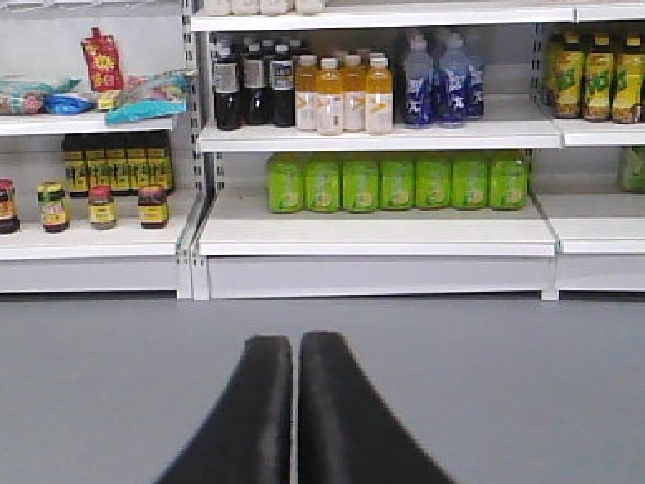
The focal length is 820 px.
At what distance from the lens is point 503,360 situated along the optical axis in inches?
73.24

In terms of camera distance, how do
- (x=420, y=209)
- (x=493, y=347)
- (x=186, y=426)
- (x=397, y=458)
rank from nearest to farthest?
(x=397, y=458), (x=186, y=426), (x=493, y=347), (x=420, y=209)

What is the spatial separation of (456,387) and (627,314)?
20.90 inches

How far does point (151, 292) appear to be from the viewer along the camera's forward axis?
7.146ft

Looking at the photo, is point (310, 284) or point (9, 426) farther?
point (310, 284)

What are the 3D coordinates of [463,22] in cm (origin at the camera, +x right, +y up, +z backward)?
(32.3, 50.6, -187.1)

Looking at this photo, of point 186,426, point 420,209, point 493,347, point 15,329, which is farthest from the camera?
point 420,209

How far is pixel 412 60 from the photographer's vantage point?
6.535 feet

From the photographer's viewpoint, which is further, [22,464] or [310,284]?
[310,284]

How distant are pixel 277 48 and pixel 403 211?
55.2 cm

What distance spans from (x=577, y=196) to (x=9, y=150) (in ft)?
5.238

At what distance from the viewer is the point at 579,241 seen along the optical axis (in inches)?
79.92

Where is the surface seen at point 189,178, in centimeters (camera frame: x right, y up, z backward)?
(-38.2, 18.3, -232.8)

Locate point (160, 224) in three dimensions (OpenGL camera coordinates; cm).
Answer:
(-42.9, 4.6, -214.2)

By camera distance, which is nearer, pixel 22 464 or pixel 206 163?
pixel 22 464

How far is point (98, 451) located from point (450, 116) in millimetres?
1123

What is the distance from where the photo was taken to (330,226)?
2139mm

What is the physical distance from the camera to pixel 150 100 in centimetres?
203.1

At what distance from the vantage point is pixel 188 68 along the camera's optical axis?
88.26 inches

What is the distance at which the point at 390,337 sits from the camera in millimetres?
1955

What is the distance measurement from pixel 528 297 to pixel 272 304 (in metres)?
0.646

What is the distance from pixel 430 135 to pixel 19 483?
1.184 metres

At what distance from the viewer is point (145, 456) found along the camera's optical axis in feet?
5.233
